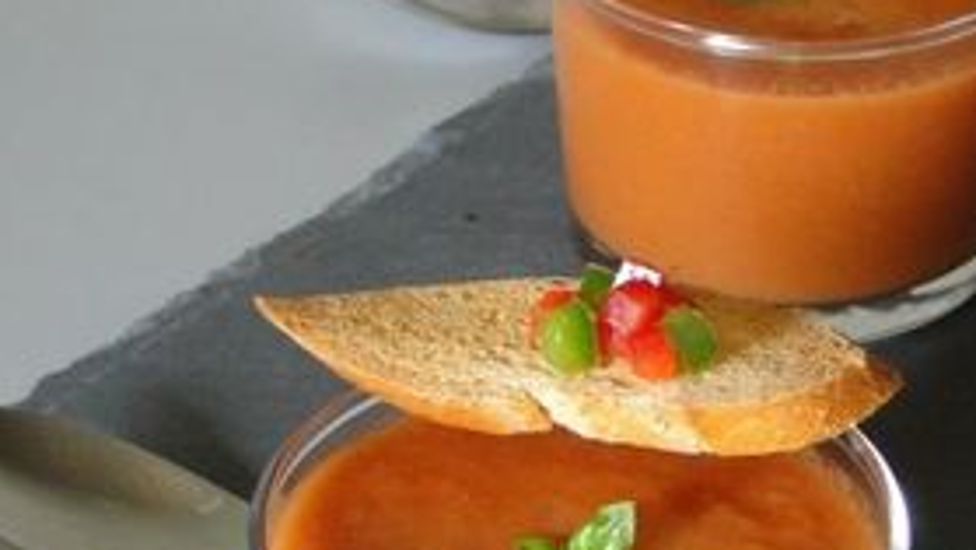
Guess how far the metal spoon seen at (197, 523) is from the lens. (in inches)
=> I'd say 27.0 inches.
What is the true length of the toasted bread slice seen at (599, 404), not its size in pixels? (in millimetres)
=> Somewhere around 83 millimetres.
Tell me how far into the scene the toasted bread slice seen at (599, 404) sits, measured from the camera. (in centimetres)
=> Roughly 60.5 centimetres.
